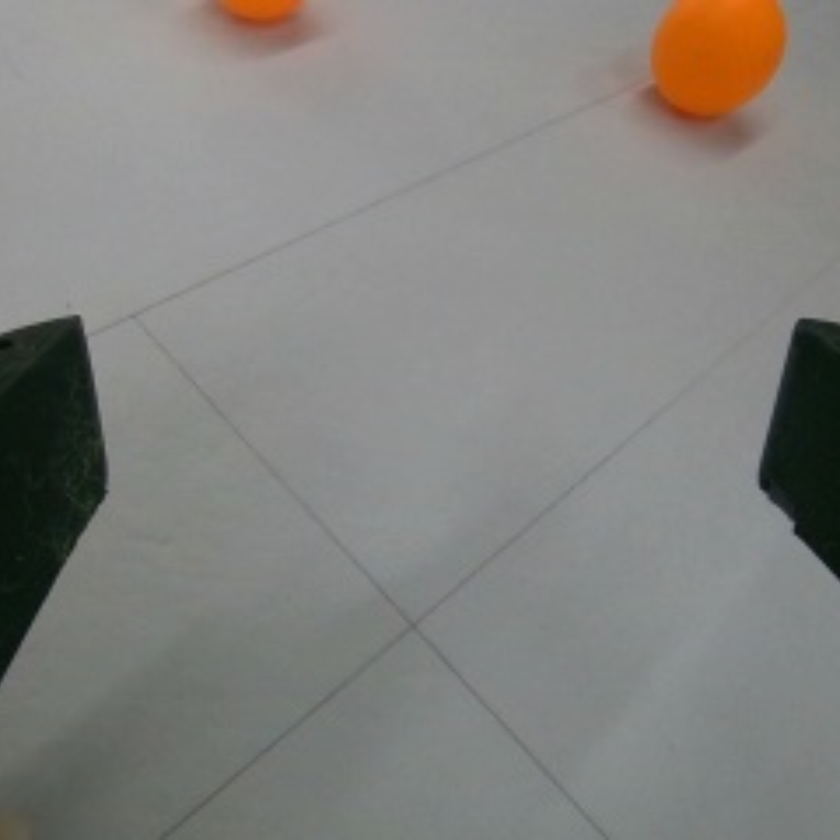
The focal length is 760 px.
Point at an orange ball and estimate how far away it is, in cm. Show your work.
Position in the image: (722, 36)
Endpoints: (652, 57), (782, 57)
Apparent size = 782 - 652 = 130 px
True size ≈ 3.8 cm
Distance from the camera = focal length × true size / apparent size = 760 × 3.8 / 130 = 22.2 cm
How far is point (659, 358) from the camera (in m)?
0.18
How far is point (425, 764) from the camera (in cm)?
12.1
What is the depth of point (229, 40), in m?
0.25
